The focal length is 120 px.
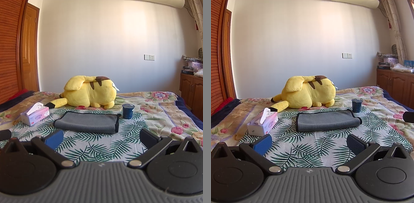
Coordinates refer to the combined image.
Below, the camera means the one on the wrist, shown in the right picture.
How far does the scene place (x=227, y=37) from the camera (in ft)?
4.334

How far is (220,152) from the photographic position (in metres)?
0.066

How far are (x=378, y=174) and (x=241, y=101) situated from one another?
1.094 metres

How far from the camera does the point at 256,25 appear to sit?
1426mm

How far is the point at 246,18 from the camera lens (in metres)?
1.350

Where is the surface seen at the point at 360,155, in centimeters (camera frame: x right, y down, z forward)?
(3.4, 3.8, 7.0)

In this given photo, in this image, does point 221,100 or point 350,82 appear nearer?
point 221,100

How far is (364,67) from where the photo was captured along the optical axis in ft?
5.924

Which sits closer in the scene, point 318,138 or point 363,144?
point 363,144

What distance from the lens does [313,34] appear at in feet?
5.206

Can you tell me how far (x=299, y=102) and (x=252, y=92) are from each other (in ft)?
4.539

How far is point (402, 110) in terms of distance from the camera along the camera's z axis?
65.1 cm

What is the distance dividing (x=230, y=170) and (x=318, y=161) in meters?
0.305

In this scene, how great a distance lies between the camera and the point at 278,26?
1.486 metres

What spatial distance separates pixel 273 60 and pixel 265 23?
67.1 centimetres

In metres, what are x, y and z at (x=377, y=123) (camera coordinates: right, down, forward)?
(0.320, 0.104, 0.498)

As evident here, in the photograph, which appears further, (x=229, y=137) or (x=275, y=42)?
(x=275, y=42)
